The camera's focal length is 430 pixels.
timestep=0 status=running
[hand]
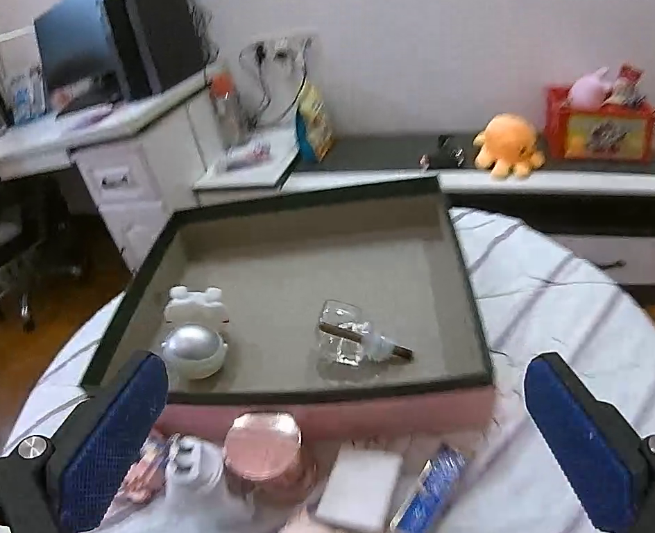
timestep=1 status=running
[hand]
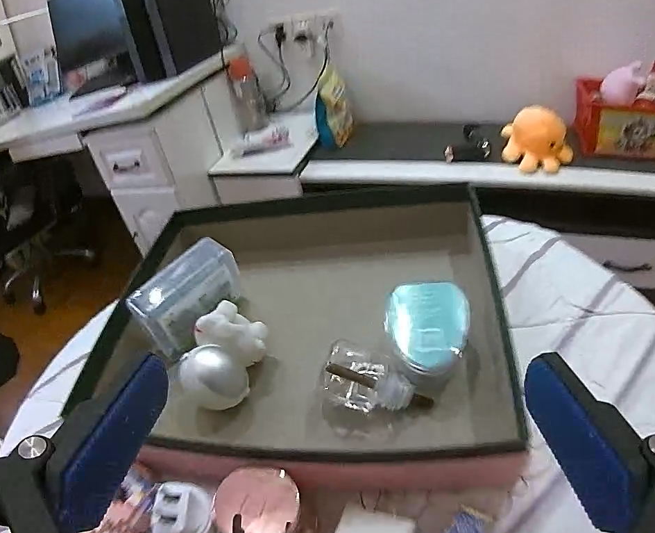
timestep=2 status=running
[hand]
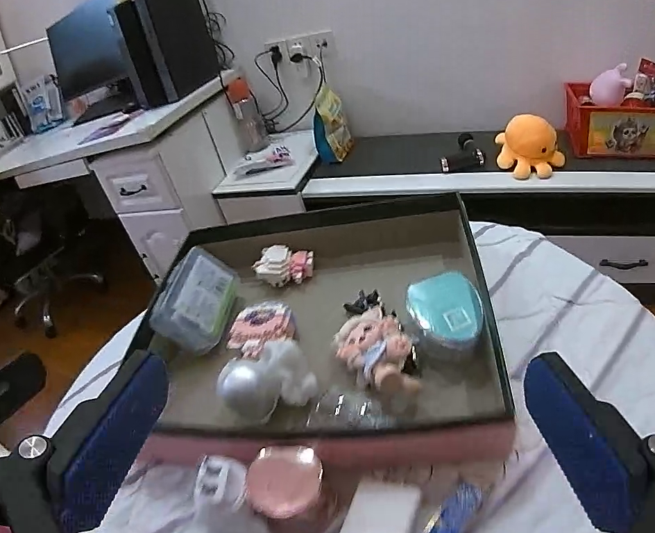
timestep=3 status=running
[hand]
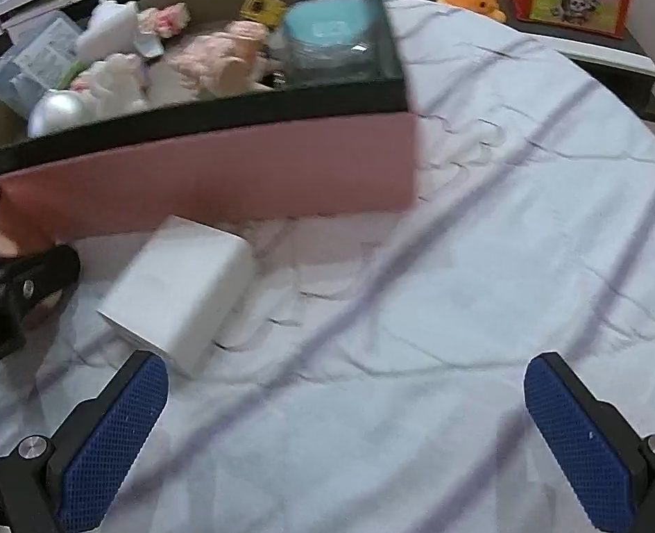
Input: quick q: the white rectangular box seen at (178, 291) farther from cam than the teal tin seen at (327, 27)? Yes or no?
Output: no
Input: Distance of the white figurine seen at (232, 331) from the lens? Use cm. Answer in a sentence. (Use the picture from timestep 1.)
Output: The depth at the white figurine seen at (232, 331) is 27.8 centimeters.
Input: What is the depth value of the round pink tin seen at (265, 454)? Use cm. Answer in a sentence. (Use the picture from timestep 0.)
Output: The z-distance from the camera to the round pink tin seen at (265, 454) is 22.2 centimeters.
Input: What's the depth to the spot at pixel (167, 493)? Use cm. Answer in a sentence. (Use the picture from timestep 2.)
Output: From the lens, the spot at pixel (167, 493) is about 27.2 centimeters away.
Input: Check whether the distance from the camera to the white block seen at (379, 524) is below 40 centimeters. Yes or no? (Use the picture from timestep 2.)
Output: yes
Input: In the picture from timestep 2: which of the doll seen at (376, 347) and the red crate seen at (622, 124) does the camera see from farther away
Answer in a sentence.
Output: Between the doll seen at (376, 347) and the red crate seen at (622, 124), the one lying at greater depth is the red crate.
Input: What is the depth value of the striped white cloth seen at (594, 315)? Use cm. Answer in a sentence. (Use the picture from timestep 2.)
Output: The distance between the lens and the striped white cloth seen at (594, 315) is 29.8 centimeters.
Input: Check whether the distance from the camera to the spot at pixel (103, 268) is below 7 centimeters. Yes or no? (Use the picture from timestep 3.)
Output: no
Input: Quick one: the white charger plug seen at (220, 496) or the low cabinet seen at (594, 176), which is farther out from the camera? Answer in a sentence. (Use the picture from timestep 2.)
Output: Between the low cabinet seen at (594, 176) and the white charger plug seen at (220, 496), the more distant from the lens is the low cabinet.
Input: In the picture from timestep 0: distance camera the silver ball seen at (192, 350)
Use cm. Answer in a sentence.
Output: The depth at the silver ball seen at (192, 350) is 30.1 centimeters.
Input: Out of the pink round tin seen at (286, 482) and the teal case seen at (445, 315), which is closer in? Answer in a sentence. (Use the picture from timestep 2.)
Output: For the pink round tin seen at (286, 482) versus the teal case seen at (445, 315), closer to the camera is the pink round tin.
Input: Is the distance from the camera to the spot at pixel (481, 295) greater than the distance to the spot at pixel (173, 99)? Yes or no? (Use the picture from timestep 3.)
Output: no
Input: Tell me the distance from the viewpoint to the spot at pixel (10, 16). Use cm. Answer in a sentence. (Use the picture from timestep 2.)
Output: The range from the camera to the spot at pixel (10, 16) is 151.9 centimeters.
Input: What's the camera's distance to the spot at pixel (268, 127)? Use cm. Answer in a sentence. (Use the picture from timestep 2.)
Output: The spot at pixel (268, 127) has a depth from the camera of 152.4 centimeters.
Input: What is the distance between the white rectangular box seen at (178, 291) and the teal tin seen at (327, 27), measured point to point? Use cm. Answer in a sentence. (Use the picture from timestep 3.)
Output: In the real scene, the white rectangular box seen at (178, 291) and the teal tin seen at (327, 27) are separated by 15.6 centimeters, point to point.
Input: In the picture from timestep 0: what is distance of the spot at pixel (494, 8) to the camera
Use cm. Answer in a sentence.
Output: From the lens, the spot at pixel (494, 8) is about 105.5 centimeters away.
